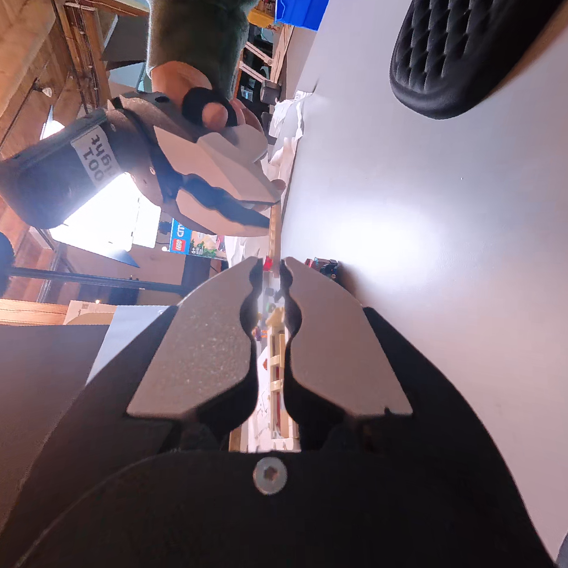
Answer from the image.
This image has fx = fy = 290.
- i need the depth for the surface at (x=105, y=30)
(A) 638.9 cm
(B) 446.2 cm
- (B)
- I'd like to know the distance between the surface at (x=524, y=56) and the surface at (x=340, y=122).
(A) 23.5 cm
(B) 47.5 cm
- (A)
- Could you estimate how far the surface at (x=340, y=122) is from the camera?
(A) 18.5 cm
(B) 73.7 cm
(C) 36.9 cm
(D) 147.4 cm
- (C)
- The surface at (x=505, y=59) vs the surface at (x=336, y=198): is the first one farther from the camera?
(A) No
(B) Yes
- (A)
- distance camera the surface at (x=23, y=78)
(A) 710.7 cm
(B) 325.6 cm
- (B)
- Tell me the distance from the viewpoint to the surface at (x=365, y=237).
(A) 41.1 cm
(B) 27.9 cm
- (B)
